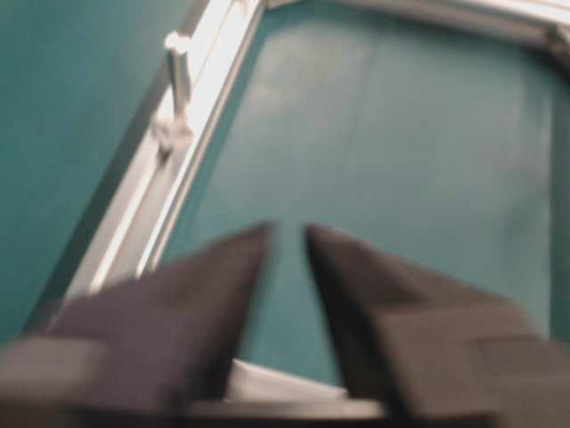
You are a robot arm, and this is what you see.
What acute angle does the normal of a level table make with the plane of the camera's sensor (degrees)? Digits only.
58
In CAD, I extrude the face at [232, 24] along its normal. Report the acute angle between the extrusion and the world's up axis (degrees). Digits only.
10
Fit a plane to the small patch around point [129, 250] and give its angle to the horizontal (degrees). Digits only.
15
